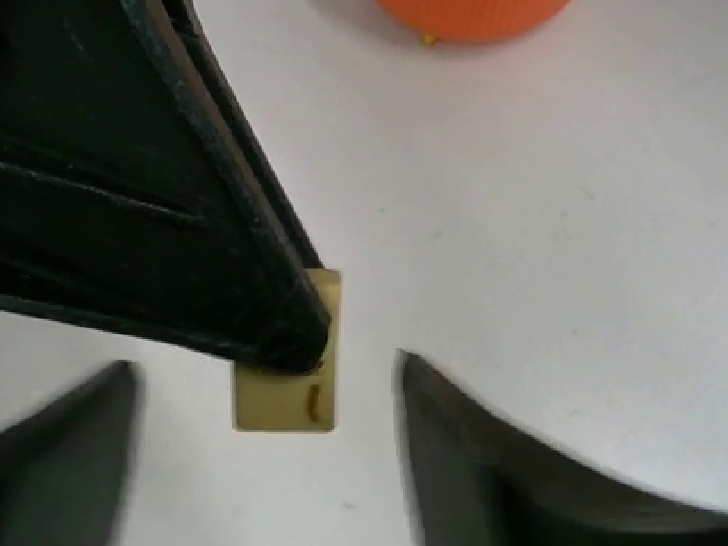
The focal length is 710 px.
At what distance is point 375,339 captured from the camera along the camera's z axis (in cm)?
38.0

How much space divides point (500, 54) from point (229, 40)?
0.171 m

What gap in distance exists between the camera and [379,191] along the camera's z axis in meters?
0.411

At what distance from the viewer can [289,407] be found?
5.78 inches

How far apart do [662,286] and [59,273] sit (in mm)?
340

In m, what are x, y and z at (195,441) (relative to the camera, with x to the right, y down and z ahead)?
(-0.088, 0.088, 0.361)

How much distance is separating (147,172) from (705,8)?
43.8cm

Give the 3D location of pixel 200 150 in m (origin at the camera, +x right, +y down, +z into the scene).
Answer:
(-0.028, -0.021, 0.120)

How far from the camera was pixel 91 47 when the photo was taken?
112 millimetres

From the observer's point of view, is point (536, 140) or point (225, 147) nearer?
point (225, 147)

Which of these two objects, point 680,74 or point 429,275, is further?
point 680,74

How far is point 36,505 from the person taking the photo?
8.8 cm

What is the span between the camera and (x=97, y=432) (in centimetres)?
11.6

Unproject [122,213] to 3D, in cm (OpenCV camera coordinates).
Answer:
(-4.3, -1.1, 12.2)

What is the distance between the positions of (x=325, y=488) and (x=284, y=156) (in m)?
0.192

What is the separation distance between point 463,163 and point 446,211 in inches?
1.28

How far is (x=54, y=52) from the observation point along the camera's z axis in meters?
0.111

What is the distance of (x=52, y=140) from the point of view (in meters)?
0.116

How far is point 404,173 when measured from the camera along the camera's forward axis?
1.361 feet

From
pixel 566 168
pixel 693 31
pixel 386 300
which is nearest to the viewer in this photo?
pixel 386 300

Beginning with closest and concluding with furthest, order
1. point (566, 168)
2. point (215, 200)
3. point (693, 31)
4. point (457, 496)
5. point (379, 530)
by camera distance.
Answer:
point (457, 496) → point (215, 200) → point (379, 530) → point (566, 168) → point (693, 31)

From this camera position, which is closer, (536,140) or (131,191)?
(131,191)

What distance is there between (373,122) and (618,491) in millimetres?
365
